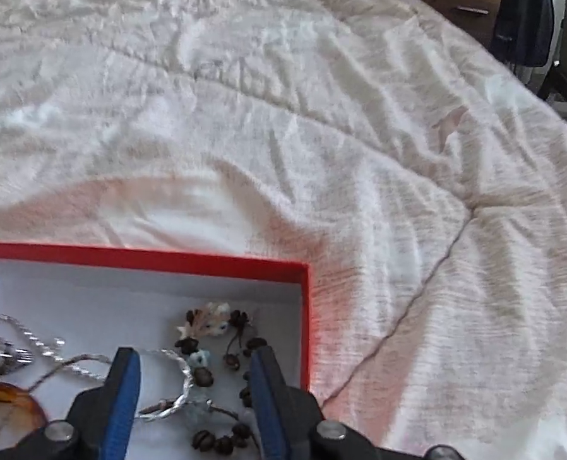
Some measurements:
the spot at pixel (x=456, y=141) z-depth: 27.9 cm.
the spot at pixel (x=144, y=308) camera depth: 19.5 cm.
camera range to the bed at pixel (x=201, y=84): 35.8 cm.
